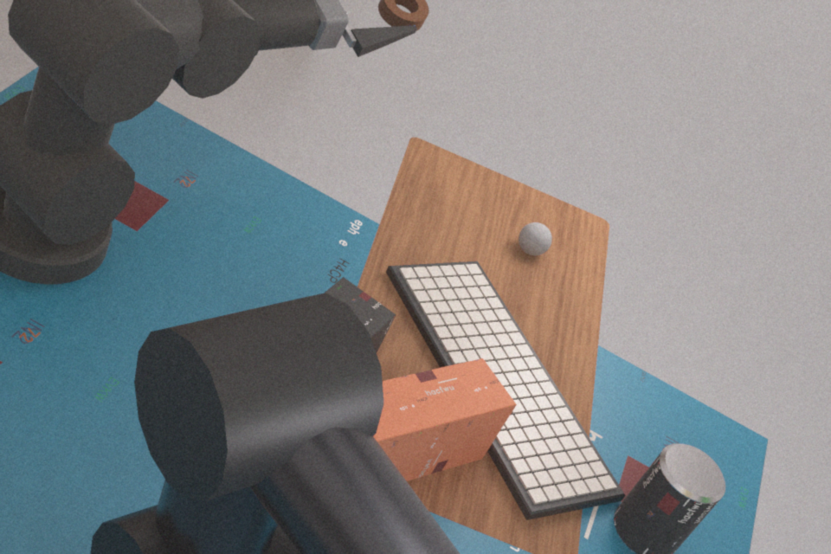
how far is the can seen at (669, 500) from the box seen at (441, 417) in real life
Use cm. Roughly is fine. Write numbers in words. twenty-five centimetres
Estimate the real-world distance between the keyboard seen at (542, 418) and point (456, 411). Use cm. Roughly is fine. Write numbers in words. eighteen centimetres
How far is the box seen at (441, 417) from me, looking through this camera? Use cm. Roughly is fine. Write numbers in words. one hundred nineteen centimetres
